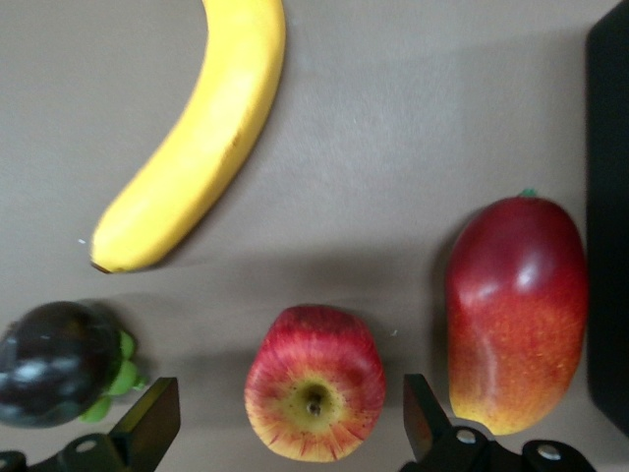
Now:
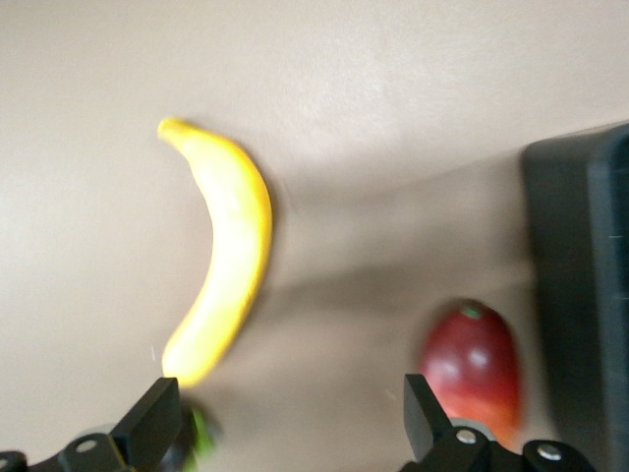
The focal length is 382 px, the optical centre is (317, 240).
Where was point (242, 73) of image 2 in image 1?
out of view
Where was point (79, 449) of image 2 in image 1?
on the gripper
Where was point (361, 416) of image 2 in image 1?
hidden
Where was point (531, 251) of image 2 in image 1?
[586, 152]
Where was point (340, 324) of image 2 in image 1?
[342, 222]
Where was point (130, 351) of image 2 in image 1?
[48, 232]
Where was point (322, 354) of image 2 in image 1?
[313, 262]
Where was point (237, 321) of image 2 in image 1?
[213, 170]
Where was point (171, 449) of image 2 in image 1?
[77, 358]
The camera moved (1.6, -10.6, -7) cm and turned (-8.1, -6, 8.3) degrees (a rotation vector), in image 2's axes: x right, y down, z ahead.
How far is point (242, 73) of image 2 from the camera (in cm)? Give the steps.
Match in image 1: out of view, so can't triangulate
Depth: about 24.4 cm
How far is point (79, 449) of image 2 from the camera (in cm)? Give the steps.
Match in image 1: it moves with the camera, so can't triangulate
Depth: about 10.1 cm
